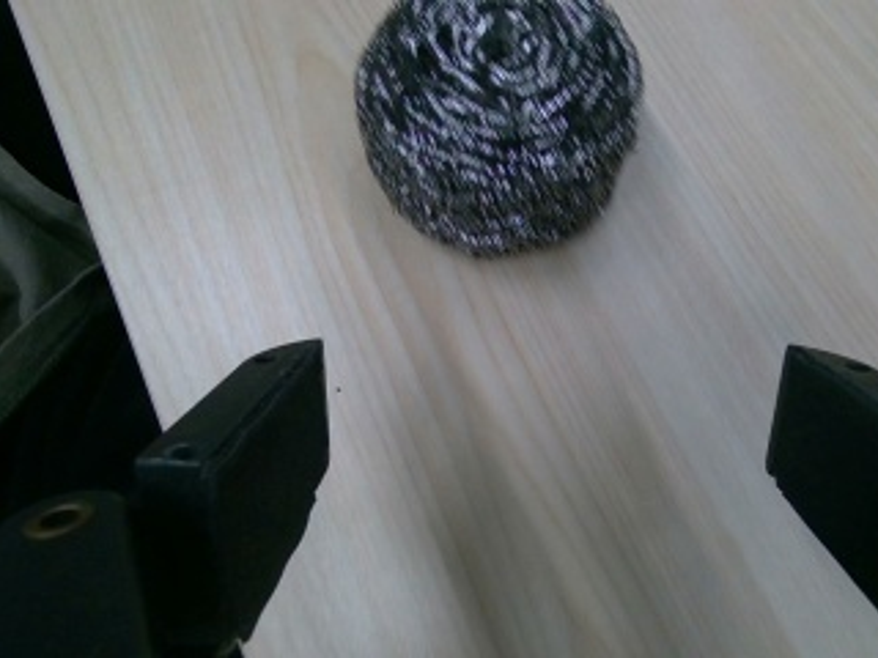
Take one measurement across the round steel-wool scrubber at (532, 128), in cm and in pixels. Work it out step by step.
Physical size ≈ 5.8 cm
Opposite edges: (360, 128), (635, 128)
Size in pixels = 635 - 360 = 275 px
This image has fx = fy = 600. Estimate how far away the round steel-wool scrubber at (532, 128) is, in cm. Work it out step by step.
Depth = focal length × physical size / size in pixels = 600 × 5.8 / 275 = 12.7 cm
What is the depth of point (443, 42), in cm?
11.7
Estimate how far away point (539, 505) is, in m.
0.135
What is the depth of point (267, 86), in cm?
16.0
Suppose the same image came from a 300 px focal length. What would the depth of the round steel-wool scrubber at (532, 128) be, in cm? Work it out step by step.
Depth = focal length × physical size / size in pixels = 300 × 5.8 / 275 = 6.3 cm
